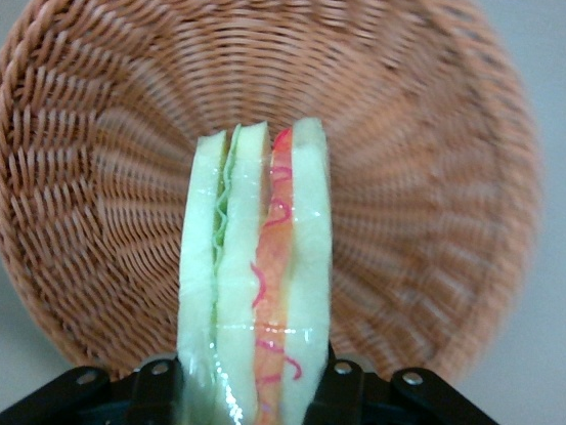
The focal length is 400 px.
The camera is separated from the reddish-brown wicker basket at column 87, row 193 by 26.4 cm.
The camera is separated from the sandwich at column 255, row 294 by 11.9 cm.
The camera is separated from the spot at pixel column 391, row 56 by 21.0 cm.
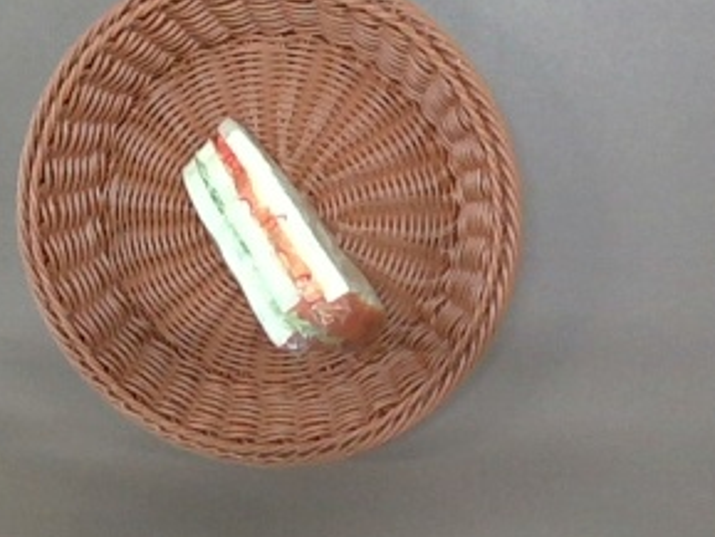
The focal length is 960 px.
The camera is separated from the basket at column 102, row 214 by 61.1 cm.
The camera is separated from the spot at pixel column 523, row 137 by 59.8 cm.
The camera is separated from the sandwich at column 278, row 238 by 52.0 cm.
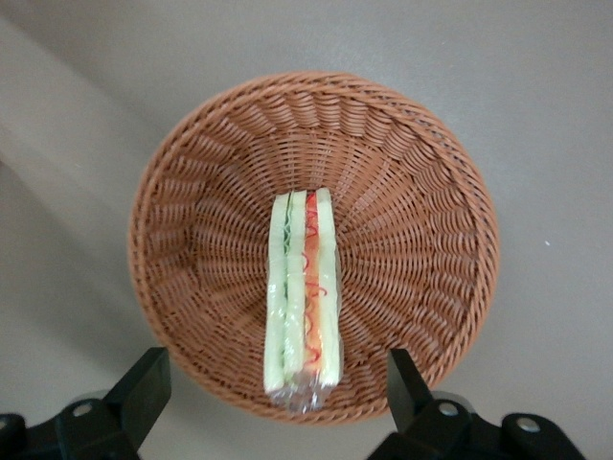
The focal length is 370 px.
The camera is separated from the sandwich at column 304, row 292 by 26.1 cm.
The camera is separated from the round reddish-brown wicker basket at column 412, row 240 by 32.4 cm.
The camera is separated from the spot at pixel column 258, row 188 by 32.3 cm.
